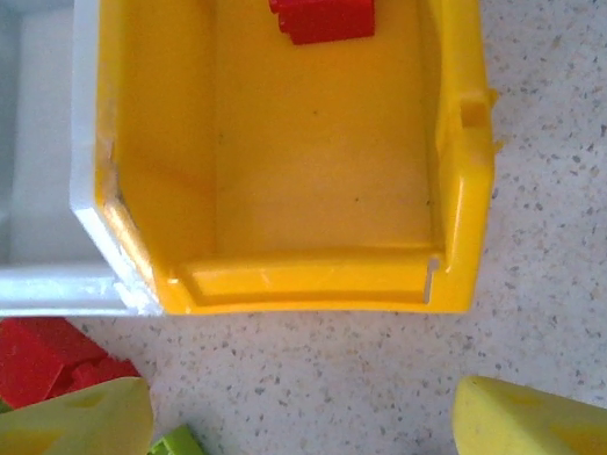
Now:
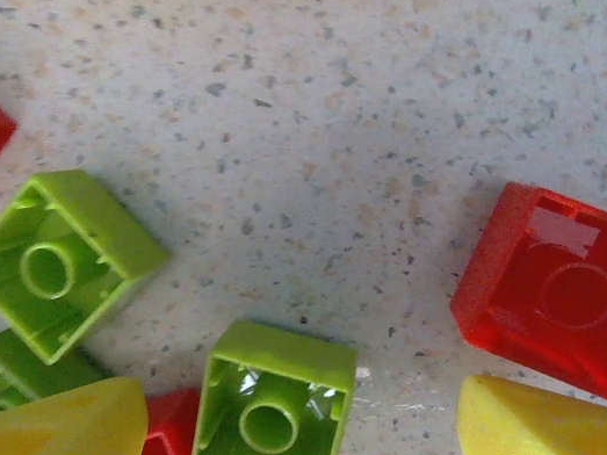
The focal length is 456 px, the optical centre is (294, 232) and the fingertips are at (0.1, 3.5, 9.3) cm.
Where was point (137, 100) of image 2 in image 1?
[217, 388]
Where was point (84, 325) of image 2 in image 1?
out of view
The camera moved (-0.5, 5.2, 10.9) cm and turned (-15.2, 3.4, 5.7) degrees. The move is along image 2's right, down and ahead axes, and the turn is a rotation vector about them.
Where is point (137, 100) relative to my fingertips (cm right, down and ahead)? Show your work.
Match in image 1: (217, 388)
Lens distortion: small
Corrected for the turn = (217, 388) rotated by (15.2, -3.4, -5.7) degrees = (203, 270)
Shift in y = 270 - 100 = 170 px
Pixels from centre = 270 - 232 = 38 px
Depth = (focal length × move down - pixels from centre × move ahead) / shift = (456 × 5.2 - 38 × 10.9) / 170 = (2371.2 - 414.2) / 170 = 1957 / 170 = 11.5 cm
Right of the camera = (x - centre x) × depth / focal length = (137 - 294) × 11.5 / 456 = -4.0 cm
Down from the camera = (y - centre y) × depth / focal length = (100 - 232) × 11.5 / 456 = -3.3 cm
Offset = (right, down, depth) - fingertips = (-4.0, -3.3, 11.5) - (0.1, 3.5, 9.3) = (-4.1, -6.8, 2.2) cm
Between the fingers? no
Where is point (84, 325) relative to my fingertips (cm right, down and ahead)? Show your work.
Match in image 1: out of view, so can't triangulate
Depth by eye ≈ 10.0 cm
Right of the camera = (x - centre x) × depth / focal length = (84 - 294) × 10.0 / 456 = -4.6 cm
Down from the camera = (y - centre y) × depth / focal length = (325 - 232) × 10.0 / 456 = 2.0 cm
Offset = (right, down, depth) - fingertips = (-4.6, 2.0, 10.0) - (0.1, 3.5, 9.3) = (-4.7, -1.5, 0.7) cm
Between the fingers? maybe
